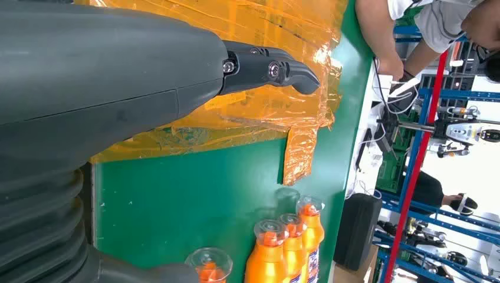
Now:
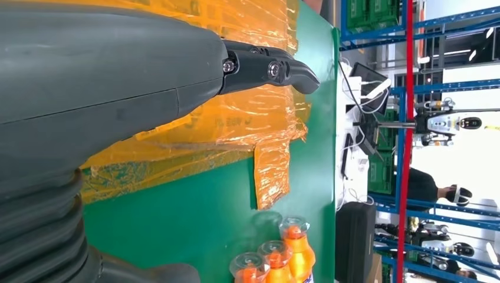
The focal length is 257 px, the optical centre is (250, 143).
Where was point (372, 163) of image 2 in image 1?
[384, 161]
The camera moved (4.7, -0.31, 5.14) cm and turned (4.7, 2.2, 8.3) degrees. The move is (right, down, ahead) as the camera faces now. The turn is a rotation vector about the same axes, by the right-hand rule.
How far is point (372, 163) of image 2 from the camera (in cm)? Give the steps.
In image 1: (384, 161)
Lens distortion: small
Corrected for the turn = (384, 161) rotated by (-4.7, -2.2, -8.3) degrees = (375, 163)
Shift in x = 375 - 372 = 3 px, too small to triangulate
Estimated depth ~ 254.8 cm
